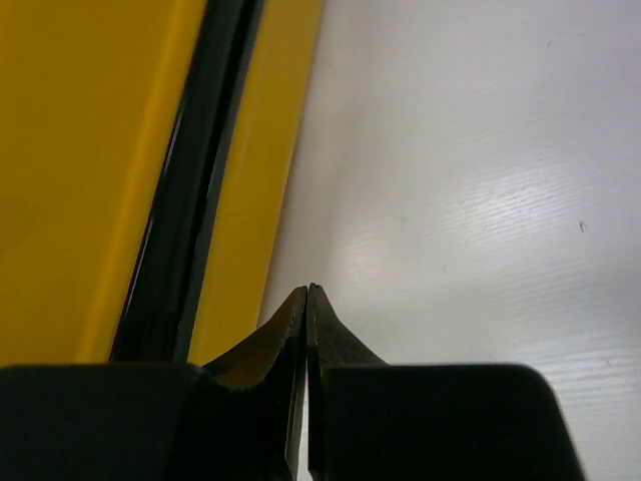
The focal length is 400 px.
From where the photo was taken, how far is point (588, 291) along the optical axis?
25.5 centimetres

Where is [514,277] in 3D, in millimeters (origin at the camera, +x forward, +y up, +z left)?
(271, -23, -132)

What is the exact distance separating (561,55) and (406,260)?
182mm

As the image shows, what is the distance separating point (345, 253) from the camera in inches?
12.26

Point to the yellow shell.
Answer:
(90,180)

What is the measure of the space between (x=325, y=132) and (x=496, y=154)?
13.4 cm

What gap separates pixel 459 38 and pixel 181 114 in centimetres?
22.1

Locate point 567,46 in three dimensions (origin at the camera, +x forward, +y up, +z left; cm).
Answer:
(27.4, 14.0, -17.3)

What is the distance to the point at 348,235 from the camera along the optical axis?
312 millimetres

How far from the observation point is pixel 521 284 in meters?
0.269

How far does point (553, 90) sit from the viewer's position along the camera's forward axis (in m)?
0.274

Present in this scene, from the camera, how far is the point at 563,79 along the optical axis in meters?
0.273

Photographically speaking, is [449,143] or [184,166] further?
[449,143]

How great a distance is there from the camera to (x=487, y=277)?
27.6 cm

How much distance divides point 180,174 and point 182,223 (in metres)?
0.026

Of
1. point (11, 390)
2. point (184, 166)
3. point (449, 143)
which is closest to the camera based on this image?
point (11, 390)

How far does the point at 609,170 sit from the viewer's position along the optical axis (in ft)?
0.846

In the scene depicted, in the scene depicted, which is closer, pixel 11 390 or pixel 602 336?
pixel 11 390
